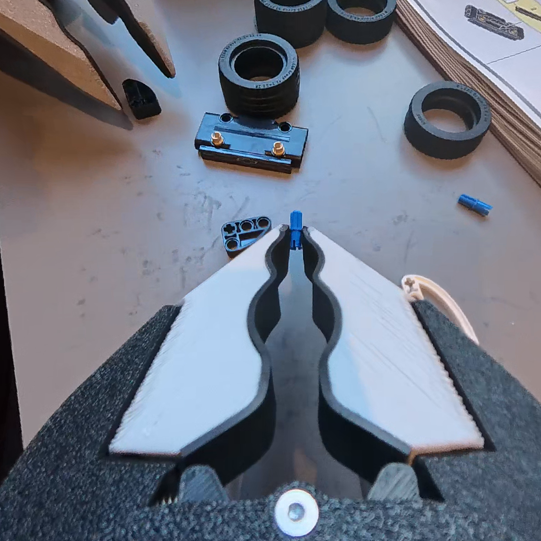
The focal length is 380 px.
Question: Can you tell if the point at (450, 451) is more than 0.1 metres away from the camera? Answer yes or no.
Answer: no

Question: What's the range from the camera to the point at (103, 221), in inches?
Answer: 7.6 inches

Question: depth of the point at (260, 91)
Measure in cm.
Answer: 19.4 centimetres

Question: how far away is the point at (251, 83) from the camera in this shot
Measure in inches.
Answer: 7.6 inches

